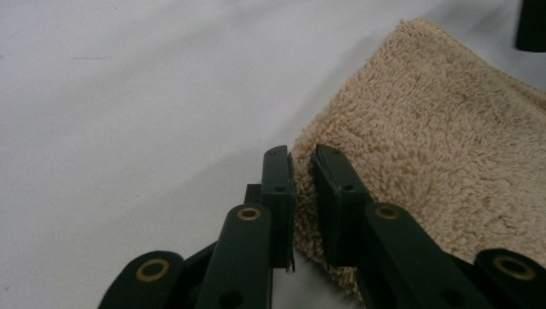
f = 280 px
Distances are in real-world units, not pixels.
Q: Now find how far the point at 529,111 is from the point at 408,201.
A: about 0.074 m
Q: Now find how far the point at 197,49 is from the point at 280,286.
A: about 0.112 m
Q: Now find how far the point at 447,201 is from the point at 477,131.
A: about 0.035 m
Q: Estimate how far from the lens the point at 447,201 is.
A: about 0.092 m
